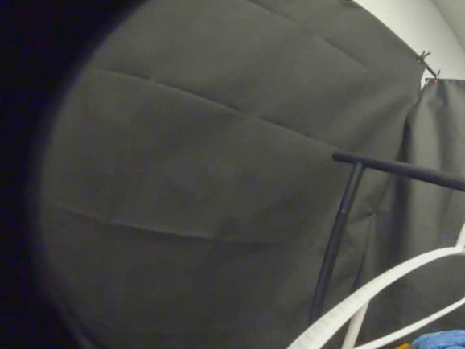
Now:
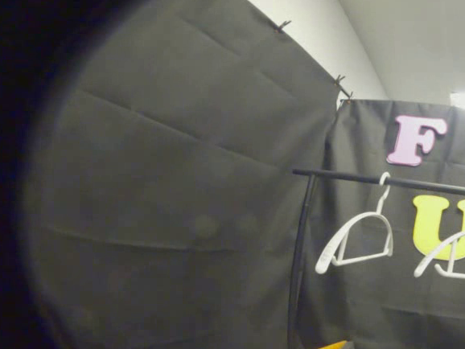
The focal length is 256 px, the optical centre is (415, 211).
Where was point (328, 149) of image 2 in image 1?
[407, 133]
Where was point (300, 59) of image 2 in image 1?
[374, 29]
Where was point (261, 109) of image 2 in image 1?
[319, 80]
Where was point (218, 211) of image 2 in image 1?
[249, 200]
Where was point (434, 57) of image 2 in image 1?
out of view
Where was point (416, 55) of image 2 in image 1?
out of view
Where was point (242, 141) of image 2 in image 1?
[291, 115]
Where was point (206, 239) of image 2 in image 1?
[229, 232]
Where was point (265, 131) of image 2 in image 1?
[325, 105]
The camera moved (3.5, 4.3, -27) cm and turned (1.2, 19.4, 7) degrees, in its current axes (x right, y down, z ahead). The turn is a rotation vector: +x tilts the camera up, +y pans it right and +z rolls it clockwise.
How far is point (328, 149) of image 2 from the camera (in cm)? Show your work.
Same point in image 1: (407, 133)
Lens distortion: too large to triangulate
Depth: about 127.7 cm
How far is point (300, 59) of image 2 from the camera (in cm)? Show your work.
Same point in image 1: (374, 29)
Lens distortion: too large to triangulate
Depth: about 100.7 cm
